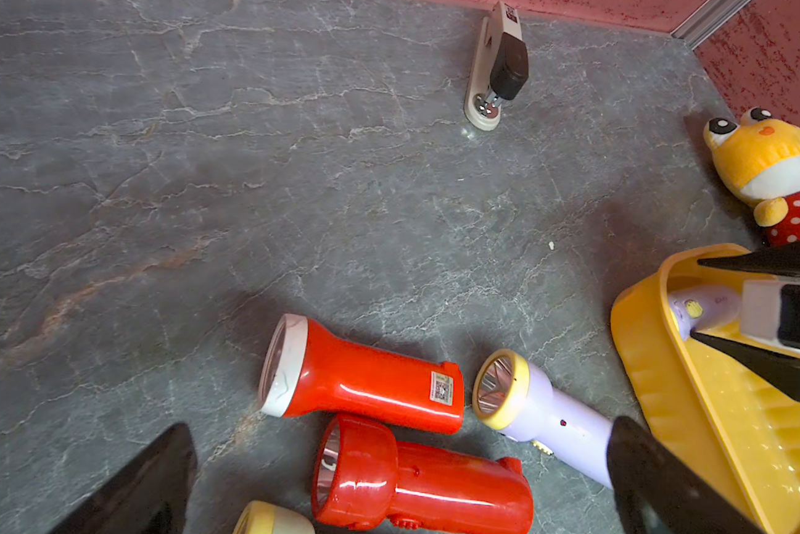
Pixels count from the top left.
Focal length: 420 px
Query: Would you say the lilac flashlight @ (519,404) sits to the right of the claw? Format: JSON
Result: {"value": true}
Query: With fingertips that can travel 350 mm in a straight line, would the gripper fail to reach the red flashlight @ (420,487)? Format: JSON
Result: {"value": false}
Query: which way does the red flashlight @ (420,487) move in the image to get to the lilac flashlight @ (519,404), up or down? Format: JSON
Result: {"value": "up"}
